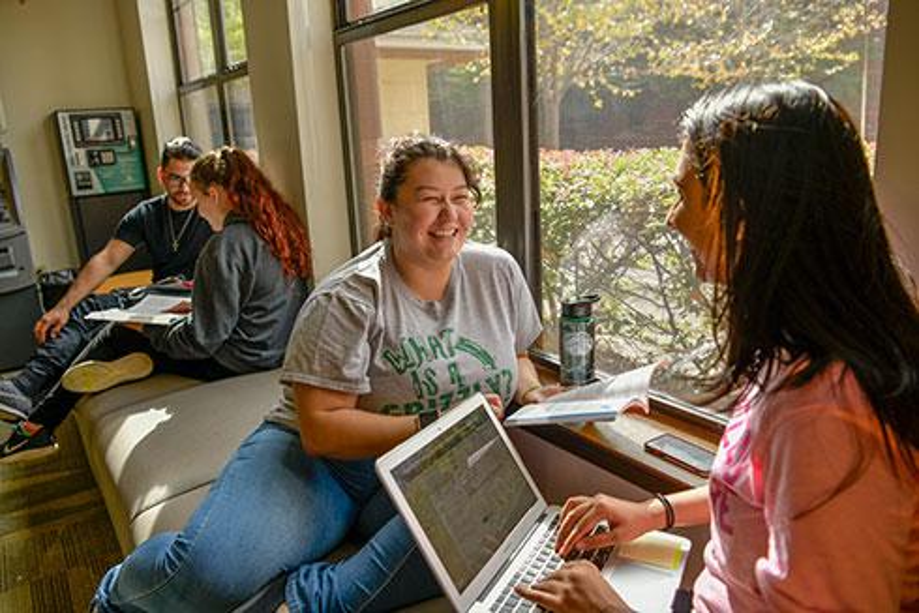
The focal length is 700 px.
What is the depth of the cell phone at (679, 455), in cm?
127.5
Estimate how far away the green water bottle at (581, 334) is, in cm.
154.3
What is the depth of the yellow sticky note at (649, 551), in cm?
108.4
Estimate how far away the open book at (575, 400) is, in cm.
127.4
